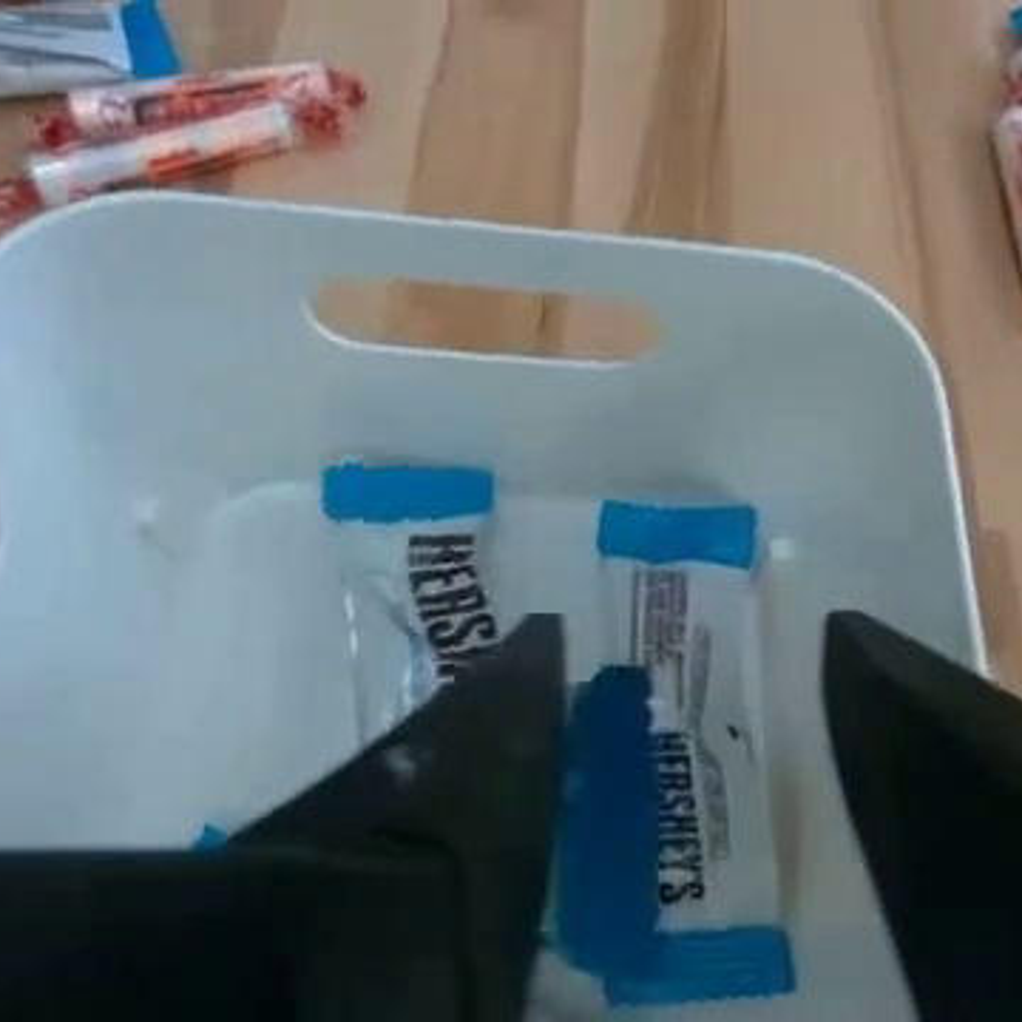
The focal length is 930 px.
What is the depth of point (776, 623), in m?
0.184
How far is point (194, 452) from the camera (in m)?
0.173
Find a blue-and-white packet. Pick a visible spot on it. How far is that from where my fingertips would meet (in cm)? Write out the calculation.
Where the fingertips would meet: at (720, 658), depth ≈ 10.9 cm
Blue-and-white packet: at (404, 509), depth ≈ 18.2 cm
Ahead = object depth - fingertip depth = 18.2 - 10.9 = 7.3 cm
Right of the fingertips ≈ -5.5 cm
Down from the fingertips ≈ -1.7 cm
Total distance = √(ahead² + right² + down²) = √(7.3² + (-5.5)² + (-1.7)²) = 9.3 cm
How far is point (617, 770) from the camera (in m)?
0.170
